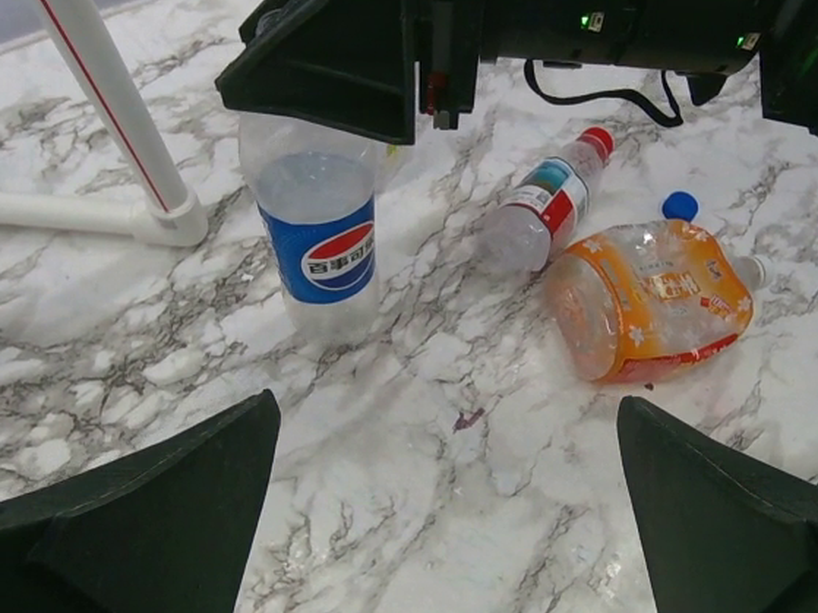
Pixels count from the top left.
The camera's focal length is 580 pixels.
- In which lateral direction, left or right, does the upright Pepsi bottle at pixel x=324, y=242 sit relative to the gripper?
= left
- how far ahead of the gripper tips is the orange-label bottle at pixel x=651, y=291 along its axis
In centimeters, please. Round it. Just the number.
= 22
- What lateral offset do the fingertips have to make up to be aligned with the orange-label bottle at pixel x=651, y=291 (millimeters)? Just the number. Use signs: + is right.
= 140
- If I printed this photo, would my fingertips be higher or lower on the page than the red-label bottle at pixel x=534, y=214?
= lower
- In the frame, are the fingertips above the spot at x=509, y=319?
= no
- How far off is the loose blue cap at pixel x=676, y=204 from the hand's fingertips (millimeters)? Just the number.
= 439
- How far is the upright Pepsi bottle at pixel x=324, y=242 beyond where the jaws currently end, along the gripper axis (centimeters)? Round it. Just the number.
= 15
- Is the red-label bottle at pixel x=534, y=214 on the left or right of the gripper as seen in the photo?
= right
